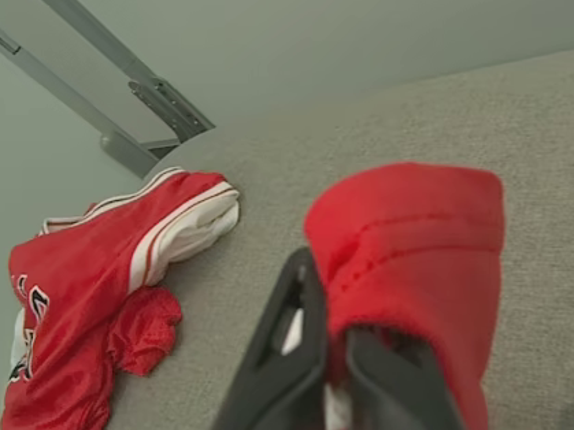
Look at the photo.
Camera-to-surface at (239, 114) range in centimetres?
Around 115.5 cm
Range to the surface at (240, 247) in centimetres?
Around 47.7 cm
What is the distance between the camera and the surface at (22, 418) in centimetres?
Around 48.3 cm
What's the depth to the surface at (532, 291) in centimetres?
Around 30.9 cm
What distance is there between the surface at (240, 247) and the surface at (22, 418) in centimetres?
Around 19.6 cm
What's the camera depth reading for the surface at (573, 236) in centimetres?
Around 31.3 cm
